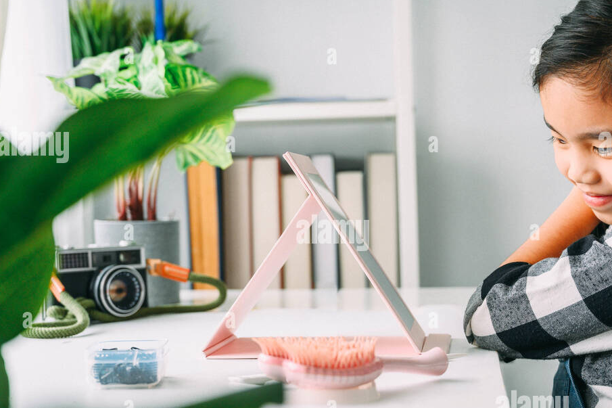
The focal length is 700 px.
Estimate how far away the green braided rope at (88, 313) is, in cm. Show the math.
Endpoints: (23, 330), (226, 291)
Physical size ~ 26.8 cm
Size in the image = sqrt((226 - 23)**2 + (330 - 291)**2) = 207 px
Depth = focal length * physical size / size in the image = 700 * 26.8 / 207 = 90.6 cm
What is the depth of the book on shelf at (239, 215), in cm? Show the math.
Endpoints: (235, 158), (237, 288)
Physical size ~ 25.8 cm
Size in the image = sqrt((237 - 235)**2 + (288 - 158)**2) = 130 px
Depth = focal length * physical size / size in the image = 700 * 25.8 / 130 = 138.9 cm
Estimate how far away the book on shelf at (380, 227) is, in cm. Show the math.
Endpoints: (385, 152), (388, 277)
Physical size ~ 24.3 cm
Size in the image = sqrt((388 - 385)**2 + (277 - 152)**2) = 125 px
Depth = focal length * physical size / size in the image = 700 * 24.3 / 125 = 136.1 cm
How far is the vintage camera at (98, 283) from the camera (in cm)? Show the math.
Endpoints: (57, 275), (147, 275)
Physical size ~ 12.5 cm
Size in the image = 147 - 57 = 90 px
Depth = focal length * physical size / size in the image = 700 * 12.5 / 90 = 97.2 cm
